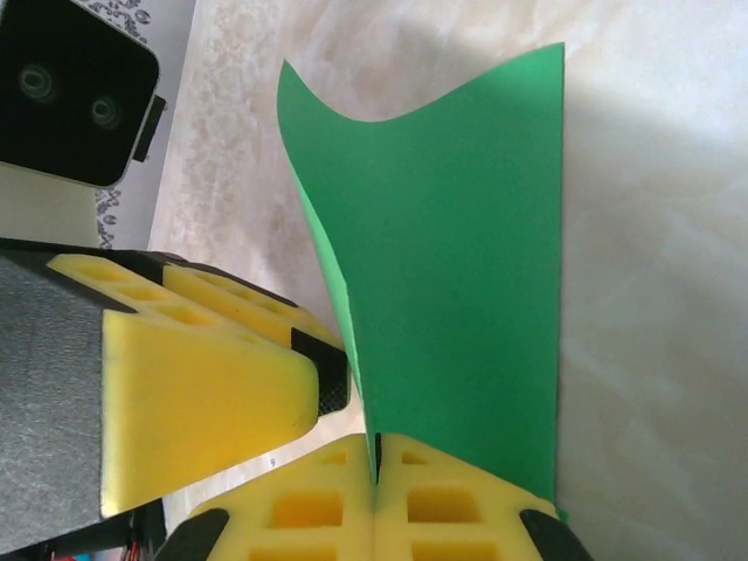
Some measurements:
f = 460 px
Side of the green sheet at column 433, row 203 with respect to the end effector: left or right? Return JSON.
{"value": "right"}
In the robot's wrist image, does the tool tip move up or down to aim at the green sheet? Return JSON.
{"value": "up"}
